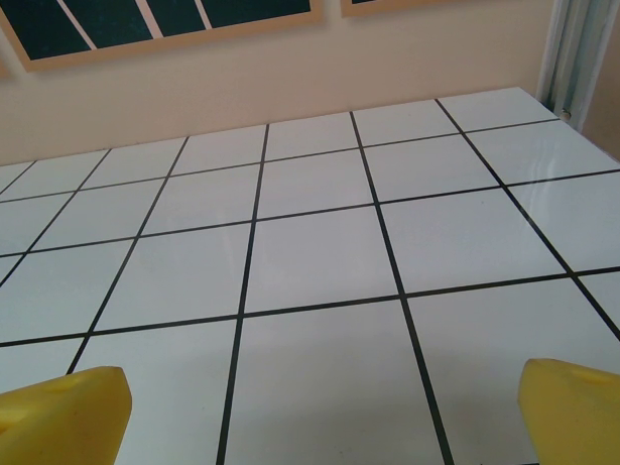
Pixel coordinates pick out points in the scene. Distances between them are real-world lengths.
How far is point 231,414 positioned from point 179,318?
80 mm

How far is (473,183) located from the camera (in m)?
0.321

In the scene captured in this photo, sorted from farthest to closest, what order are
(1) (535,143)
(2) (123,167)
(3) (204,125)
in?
(3) (204,125) → (2) (123,167) → (1) (535,143)

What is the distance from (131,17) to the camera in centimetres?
41.2

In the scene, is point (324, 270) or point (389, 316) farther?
point (324, 270)

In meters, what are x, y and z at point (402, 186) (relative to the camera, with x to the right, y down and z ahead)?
(0.077, -0.039, 0.333)

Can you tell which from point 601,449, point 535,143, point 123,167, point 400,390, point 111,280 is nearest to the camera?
point 601,449

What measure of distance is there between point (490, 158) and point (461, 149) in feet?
0.097

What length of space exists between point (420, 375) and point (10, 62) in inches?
20.44

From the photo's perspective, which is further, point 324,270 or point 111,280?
point 111,280

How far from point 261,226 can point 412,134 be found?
0.192 meters

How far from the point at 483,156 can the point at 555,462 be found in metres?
0.313

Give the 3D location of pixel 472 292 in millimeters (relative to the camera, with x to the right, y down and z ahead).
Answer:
(96, 35, 233)

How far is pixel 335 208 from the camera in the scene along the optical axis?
32.2cm

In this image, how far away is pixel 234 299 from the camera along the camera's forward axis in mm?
258

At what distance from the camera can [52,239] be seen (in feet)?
1.145

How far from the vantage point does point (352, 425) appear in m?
0.182

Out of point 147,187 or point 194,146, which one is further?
point 194,146

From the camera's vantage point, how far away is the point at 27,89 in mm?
453

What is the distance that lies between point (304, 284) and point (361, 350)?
0.062m

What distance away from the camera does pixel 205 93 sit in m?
0.461

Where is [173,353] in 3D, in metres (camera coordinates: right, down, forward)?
(-0.079, 0.071, 0.231)

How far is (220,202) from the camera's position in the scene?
14.00 inches
